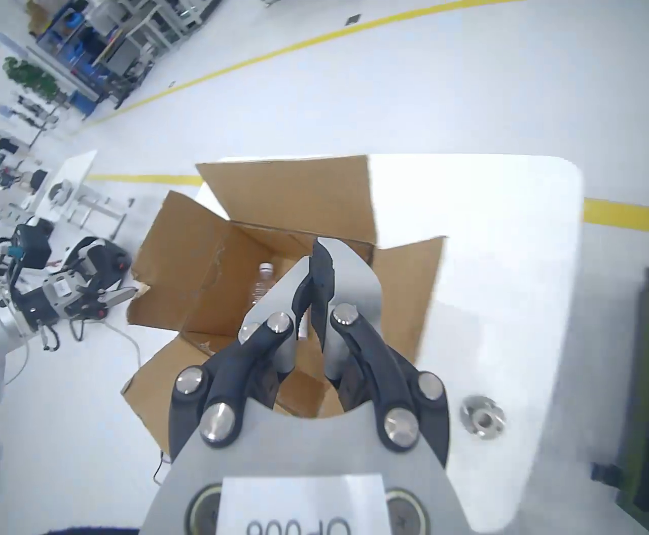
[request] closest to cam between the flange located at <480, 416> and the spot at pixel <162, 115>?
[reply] flange located at <480, 416>
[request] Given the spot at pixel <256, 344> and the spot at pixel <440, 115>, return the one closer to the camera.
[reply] spot at pixel <256, 344>
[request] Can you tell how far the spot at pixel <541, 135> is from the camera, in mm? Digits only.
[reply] 960
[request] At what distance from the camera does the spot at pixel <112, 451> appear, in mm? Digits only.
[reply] 1475
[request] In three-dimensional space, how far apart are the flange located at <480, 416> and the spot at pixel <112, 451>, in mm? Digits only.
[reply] 2155
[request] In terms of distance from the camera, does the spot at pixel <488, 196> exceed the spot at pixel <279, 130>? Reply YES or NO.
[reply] NO
